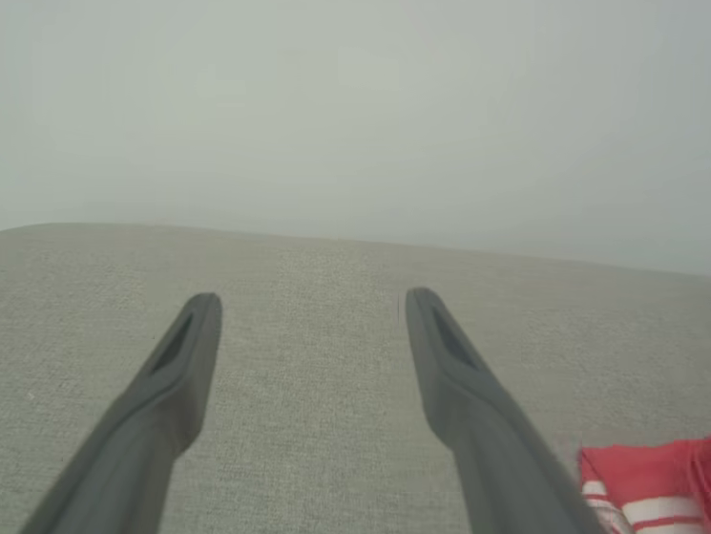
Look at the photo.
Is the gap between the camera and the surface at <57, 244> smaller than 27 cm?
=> no
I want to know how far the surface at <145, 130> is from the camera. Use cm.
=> It's roughly 61.7 cm from the lens.
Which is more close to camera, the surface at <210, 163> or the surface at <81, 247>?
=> That's the surface at <81, 247>.
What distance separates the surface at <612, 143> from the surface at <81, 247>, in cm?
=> Around 64.4 cm, point to point.
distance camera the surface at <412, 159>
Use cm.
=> Looks like 63.2 cm.
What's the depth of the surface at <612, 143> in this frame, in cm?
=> It's 62.3 cm away.
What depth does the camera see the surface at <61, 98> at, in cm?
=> Approximately 59.5 cm.
